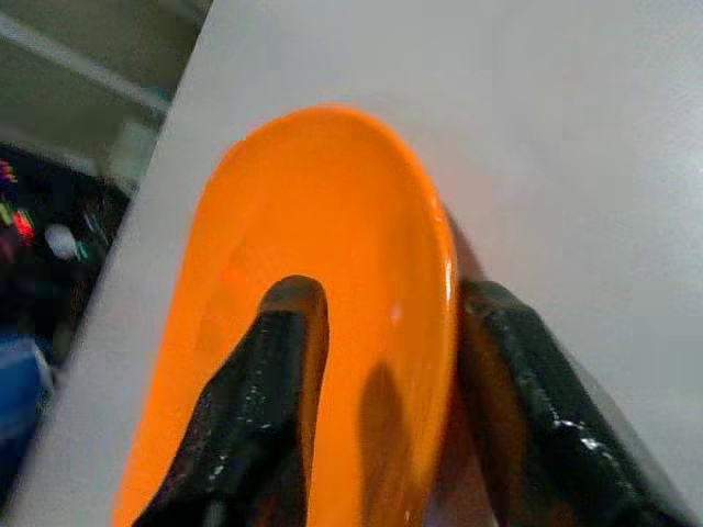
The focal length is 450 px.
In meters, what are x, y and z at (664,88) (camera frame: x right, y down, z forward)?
(0.067, -0.036, 0.095)

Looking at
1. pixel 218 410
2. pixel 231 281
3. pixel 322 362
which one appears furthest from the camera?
pixel 231 281

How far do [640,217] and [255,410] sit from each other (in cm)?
8.3

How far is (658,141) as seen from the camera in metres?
0.093

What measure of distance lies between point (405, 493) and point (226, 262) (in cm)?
19.2

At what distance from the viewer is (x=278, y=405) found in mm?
62

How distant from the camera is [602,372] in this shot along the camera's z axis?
0.273 ft

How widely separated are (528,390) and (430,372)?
23 millimetres

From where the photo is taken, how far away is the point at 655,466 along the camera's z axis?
5.9 centimetres

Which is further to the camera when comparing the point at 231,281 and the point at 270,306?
the point at 231,281

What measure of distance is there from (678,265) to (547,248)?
2.5 centimetres

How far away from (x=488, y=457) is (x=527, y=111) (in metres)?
0.086

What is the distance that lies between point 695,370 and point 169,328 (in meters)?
0.248

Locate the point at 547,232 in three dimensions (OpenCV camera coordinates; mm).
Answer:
(45, -6, 102)

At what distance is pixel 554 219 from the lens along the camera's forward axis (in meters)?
0.102

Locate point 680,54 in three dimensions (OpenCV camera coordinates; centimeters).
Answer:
(7.1, -4.4, 9.5)

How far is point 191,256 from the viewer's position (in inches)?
10.40

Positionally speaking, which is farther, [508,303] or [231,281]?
[231,281]

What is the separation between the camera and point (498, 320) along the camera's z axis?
0.077 meters

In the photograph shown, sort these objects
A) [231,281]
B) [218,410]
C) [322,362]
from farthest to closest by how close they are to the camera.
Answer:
[231,281], [322,362], [218,410]

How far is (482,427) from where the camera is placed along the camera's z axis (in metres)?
0.078

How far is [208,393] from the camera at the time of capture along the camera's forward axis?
6.7cm
